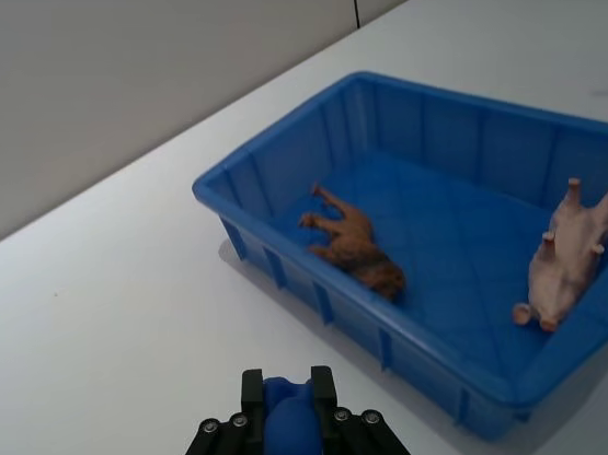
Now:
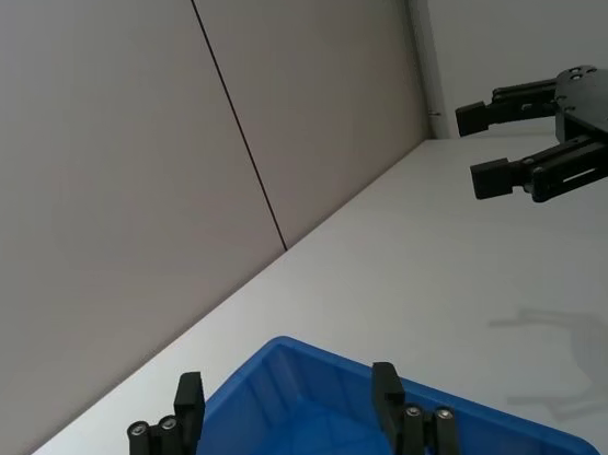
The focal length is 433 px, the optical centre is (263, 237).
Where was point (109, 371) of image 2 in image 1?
[167, 119]
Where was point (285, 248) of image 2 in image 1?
[358, 26]
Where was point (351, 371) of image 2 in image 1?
[441, 97]
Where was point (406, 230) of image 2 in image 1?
[508, 8]
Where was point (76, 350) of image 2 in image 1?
[136, 88]
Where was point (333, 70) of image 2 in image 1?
out of view
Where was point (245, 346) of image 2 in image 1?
hidden
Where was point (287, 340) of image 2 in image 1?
[368, 75]
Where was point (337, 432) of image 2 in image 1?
[404, 174]
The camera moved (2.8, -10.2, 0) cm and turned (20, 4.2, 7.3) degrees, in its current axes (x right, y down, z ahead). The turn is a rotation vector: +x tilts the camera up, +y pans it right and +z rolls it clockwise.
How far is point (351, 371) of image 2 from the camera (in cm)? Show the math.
In image 1: (441, 97)
Lens distortion: small
Corrected for the turn = (441, 97) rotated by (-20, -4.2, -7.3) degrees = (388, 236)
Parallax in y = 236 − 371 = -135 px
Pixels from centre = 236 − 237 = -1 px
Depth = (focal length × move down − pixels from centre × move ahead) / parallax = (433 × (-10.2) − (-1) × 0) / (-135) = (-4416.6 − 0) / (-135) = -4416.6 / (-135) = 32.7 cm
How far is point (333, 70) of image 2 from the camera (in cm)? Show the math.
In image 1: out of view, so can't triangulate
Estimated depth ≈ 68.4 cm
